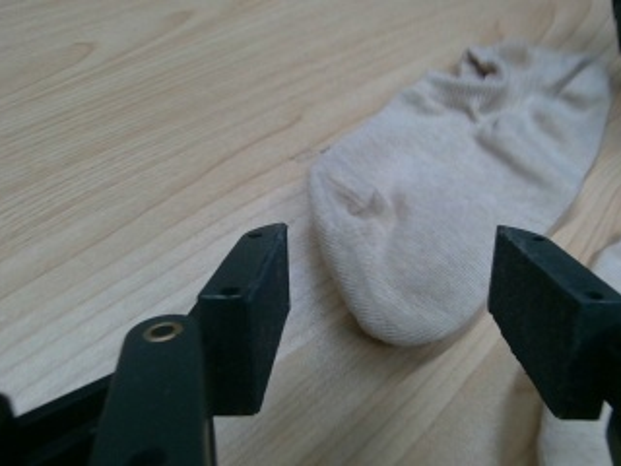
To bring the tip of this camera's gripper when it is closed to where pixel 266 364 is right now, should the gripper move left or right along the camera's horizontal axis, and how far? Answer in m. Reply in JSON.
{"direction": "left", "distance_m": 0.028}

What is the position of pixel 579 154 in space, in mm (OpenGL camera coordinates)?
(113, 33, -167)

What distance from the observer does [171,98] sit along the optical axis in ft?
0.602

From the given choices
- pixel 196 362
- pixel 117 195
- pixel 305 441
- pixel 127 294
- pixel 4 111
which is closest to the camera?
pixel 196 362

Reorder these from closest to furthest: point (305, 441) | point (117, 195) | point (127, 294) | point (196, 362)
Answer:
1. point (196, 362)
2. point (305, 441)
3. point (127, 294)
4. point (117, 195)

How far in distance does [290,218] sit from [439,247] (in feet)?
0.177

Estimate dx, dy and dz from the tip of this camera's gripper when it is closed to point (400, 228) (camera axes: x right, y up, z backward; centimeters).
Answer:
(0.8, 0.9, -1.8)

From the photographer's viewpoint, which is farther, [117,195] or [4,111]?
[4,111]

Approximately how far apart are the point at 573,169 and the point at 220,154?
0.464 feet

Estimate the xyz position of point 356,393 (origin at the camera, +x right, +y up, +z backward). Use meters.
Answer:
(0.013, -0.045, -0.118)

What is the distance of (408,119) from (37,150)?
0.469 ft

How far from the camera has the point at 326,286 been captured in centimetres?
13.0

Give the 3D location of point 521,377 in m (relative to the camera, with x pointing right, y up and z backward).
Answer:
(0.063, -0.043, -0.120)

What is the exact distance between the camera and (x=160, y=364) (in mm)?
62

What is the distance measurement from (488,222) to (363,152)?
5.3 cm

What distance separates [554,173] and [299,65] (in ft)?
0.401

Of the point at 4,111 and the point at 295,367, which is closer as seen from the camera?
the point at 295,367

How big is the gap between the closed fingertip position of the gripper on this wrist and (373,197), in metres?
0.032

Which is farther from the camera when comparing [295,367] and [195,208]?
[195,208]

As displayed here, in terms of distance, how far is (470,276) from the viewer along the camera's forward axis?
119mm

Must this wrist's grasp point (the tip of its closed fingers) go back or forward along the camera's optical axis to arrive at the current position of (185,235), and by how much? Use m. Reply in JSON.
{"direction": "forward", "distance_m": 0.034}

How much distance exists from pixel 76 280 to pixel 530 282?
128 mm

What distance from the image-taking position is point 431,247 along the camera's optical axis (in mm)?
123

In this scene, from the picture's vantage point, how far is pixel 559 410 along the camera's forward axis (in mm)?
70

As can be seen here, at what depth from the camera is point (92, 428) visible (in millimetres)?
66

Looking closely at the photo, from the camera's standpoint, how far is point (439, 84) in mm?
183

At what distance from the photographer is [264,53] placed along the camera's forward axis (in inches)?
7.99
